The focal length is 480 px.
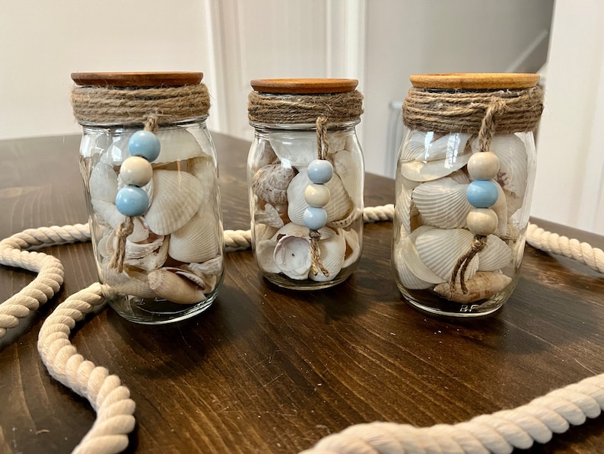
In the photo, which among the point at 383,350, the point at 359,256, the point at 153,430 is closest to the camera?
the point at 153,430

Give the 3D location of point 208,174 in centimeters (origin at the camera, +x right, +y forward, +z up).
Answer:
(-8, 42, 5)

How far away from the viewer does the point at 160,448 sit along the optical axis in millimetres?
284

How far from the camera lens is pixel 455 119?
37 cm

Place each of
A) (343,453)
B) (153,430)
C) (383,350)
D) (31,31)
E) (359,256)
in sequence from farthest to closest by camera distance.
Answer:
(31,31), (359,256), (383,350), (153,430), (343,453)

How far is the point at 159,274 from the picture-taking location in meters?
0.39

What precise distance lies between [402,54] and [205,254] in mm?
1893

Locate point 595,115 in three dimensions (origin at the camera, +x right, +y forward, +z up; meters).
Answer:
(0.75, 1.23, 0.29)

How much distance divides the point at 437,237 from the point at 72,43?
6.43 feet

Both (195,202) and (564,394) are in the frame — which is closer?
(564,394)

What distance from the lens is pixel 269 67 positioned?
85.2 inches

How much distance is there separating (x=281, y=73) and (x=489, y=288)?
6.41 feet

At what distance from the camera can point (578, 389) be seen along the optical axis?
1.01 feet

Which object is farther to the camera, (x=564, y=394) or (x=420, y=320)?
(x=420, y=320)

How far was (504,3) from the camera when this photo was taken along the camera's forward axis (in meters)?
2.13

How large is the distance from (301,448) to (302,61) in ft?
6.94

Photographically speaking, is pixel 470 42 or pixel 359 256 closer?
pixel 359 256

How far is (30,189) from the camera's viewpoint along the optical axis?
0.90 metres

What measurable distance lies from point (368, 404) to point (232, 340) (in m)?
0.13

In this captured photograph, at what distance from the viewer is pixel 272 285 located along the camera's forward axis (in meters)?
0.50

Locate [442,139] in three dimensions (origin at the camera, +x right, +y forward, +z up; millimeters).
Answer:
(115, 391, 72)

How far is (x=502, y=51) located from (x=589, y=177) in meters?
1.17

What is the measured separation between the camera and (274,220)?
47 centimetres
